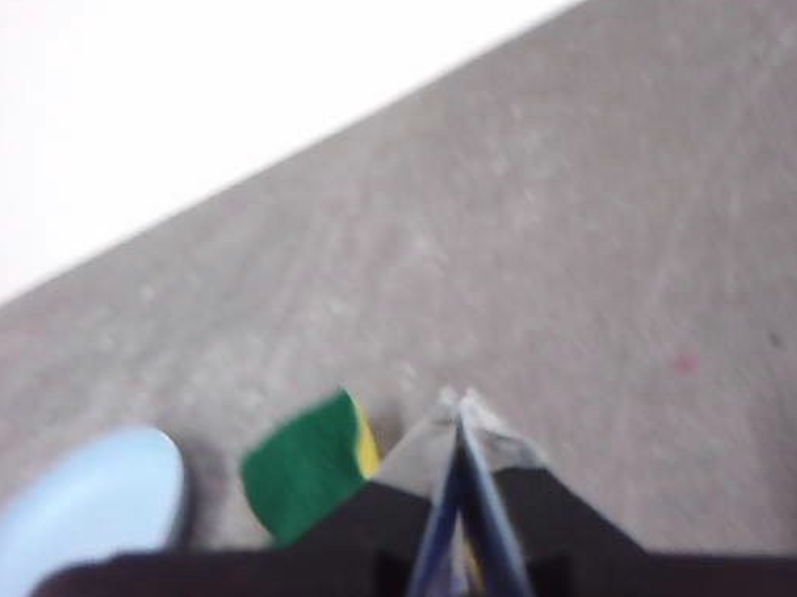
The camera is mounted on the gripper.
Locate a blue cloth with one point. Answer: no blue cloth visible
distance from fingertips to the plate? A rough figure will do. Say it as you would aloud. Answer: seventeen inches
